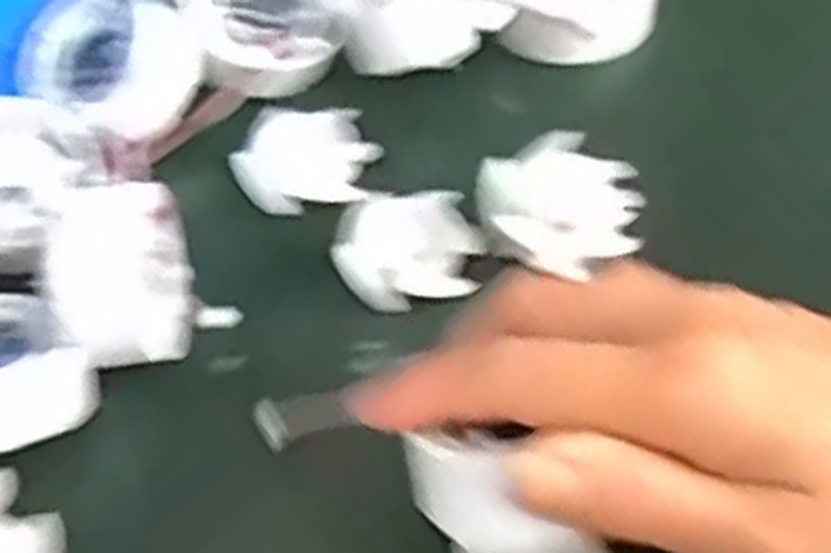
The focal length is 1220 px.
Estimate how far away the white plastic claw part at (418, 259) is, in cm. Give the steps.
Opposite edges: (330, 252), (486, 252)
Real size ≈ 5.0 cm
Size in the image = 486 − 330 = 156 px
Distance = focal length × real size ÷ size in the image = 1220 × 5.0 ÷ 156 = 39.1 cm
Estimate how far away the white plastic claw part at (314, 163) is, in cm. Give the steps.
Opposite edges: (228, 159), (380, 158)
Real size ≈ 5.2 cm
Size in the image = √((380 − 228)² + (159 − 158)²) = 152 px
Distance = focal length × real size ÷ size in the image = 1220 × 5.2 ÷ 152 = 41.7 cm
